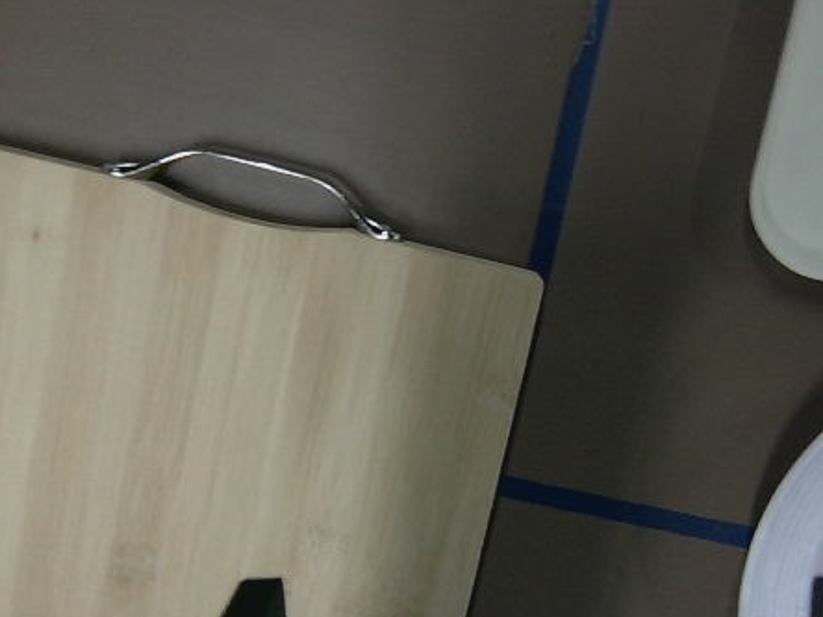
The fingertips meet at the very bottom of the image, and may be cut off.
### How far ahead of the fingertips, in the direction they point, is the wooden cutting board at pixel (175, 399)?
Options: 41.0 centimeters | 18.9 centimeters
18.9 centimeters

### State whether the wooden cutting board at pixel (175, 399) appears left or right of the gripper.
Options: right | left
left

